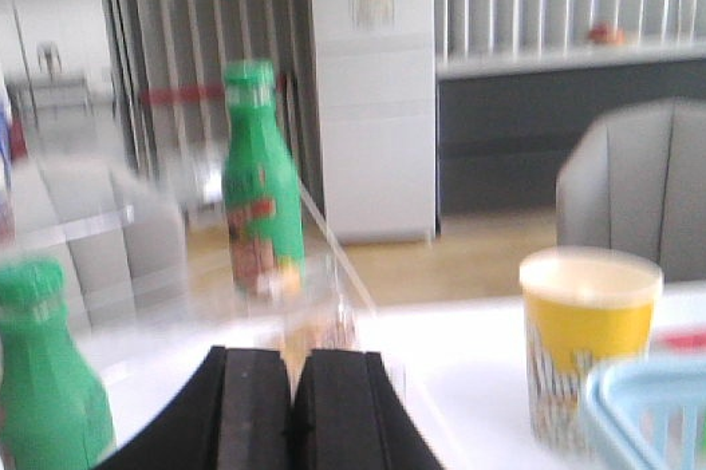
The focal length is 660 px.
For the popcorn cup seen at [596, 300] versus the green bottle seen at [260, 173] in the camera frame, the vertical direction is down.
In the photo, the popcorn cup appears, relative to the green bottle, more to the right.
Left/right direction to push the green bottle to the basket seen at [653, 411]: right.
